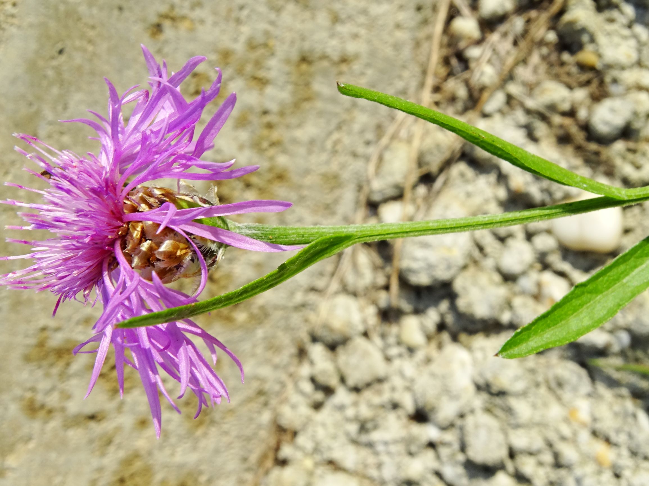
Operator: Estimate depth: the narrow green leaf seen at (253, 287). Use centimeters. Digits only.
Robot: 10.5
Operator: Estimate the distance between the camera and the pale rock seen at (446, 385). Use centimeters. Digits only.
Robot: 17.1
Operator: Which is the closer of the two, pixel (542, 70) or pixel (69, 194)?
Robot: pixel (69, 194)
